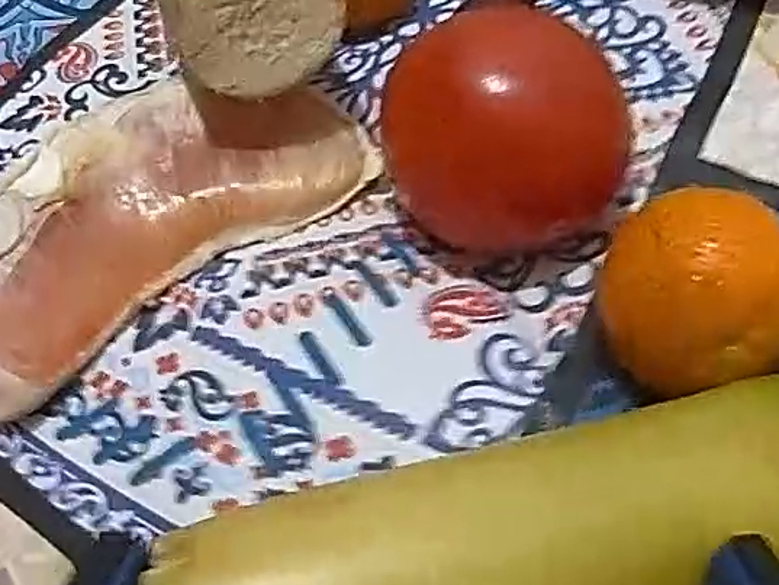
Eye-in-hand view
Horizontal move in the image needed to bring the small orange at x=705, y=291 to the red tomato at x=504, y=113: left.
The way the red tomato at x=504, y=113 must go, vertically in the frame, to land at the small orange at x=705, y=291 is down.
